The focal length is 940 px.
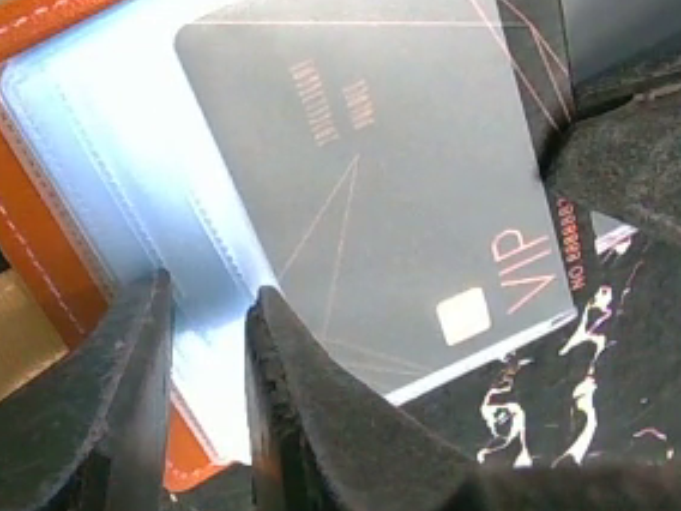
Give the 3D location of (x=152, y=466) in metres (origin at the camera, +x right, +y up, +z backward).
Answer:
(-0.025, -0.028, -0.123)

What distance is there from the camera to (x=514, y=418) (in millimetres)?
226

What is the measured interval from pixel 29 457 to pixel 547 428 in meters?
0.175

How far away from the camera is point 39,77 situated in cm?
11.8

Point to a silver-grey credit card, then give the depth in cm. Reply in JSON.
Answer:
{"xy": [389, 166], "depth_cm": 14.9}

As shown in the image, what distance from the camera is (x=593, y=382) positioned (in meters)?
0.232

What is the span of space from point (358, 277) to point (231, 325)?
23mm

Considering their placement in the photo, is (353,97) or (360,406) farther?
(353,97)

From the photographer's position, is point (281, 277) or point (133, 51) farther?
point (281, 277)

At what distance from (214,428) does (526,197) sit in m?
0.067

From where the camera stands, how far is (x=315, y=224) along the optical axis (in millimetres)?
150

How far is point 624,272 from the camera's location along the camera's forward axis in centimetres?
21.3

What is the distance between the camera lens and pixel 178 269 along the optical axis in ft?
0.473

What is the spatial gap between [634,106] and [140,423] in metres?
0.091

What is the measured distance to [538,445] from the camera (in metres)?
0.237

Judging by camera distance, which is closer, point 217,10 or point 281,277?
point 217,10

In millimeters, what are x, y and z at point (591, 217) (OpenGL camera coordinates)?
(45, 7, -180)

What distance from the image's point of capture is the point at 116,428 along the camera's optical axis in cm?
8.8
